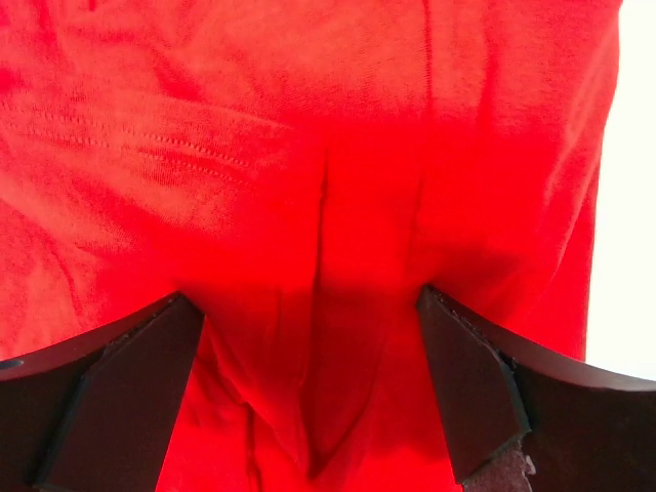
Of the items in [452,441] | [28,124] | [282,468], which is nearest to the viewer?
[452,441]

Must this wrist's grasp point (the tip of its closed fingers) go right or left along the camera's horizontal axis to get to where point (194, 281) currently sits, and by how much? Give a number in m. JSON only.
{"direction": "left", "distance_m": 0.039}

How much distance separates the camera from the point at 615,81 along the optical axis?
0.120m

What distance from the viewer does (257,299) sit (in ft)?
0.448

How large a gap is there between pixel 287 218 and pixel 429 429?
0.095 metres

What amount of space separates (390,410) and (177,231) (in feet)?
0.327

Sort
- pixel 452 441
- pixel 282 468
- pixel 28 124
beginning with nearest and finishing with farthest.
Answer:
pixel 452 441, pixel 28 124, pixel 282 468

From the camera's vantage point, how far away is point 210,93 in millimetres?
126

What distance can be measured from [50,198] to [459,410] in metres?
0.147

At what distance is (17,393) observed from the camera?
0.197 feet

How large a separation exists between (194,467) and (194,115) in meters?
0.133

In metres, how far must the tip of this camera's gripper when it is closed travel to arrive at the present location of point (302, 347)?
0.019

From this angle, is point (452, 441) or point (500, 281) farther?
point (500, 281)

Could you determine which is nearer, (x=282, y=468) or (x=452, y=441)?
(x=452, y=441)

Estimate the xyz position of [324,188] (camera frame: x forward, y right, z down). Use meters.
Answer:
(0.129, -0.001, -0.021)

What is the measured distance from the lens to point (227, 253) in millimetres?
131

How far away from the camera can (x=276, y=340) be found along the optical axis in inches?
5.60

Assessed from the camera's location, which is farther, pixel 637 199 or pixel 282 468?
pixel 282 468

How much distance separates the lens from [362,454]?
154 mm

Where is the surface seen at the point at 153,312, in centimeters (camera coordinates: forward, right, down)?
(11.2, -4.9, 1.7)

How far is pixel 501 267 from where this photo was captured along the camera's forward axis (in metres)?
0.131

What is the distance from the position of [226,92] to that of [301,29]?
3.0 centimetres

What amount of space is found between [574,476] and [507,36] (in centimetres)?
11.5

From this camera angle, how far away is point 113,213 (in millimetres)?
132

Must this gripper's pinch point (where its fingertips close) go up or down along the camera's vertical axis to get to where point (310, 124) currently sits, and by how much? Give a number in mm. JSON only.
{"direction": "up", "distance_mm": 56}

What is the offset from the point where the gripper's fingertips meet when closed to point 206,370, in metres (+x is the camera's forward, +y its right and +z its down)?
(0.002, -0.040, 0.028)

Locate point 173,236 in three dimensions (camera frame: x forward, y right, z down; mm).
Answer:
(130, -50, -5)
